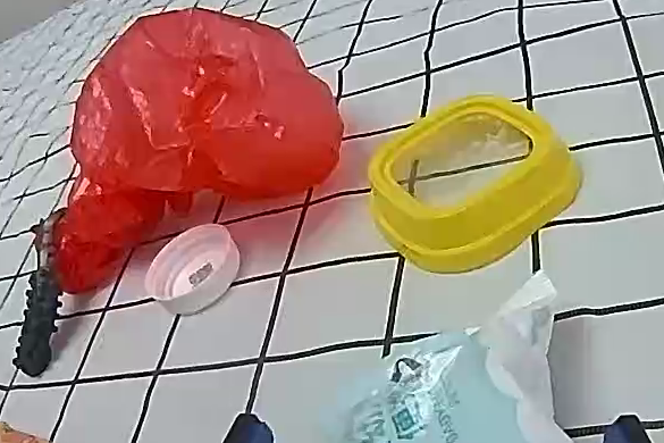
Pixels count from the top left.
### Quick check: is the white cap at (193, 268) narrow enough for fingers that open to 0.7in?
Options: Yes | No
No

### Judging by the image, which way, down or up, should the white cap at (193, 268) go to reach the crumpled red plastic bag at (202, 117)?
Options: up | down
up

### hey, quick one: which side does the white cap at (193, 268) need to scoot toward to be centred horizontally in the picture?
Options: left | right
right

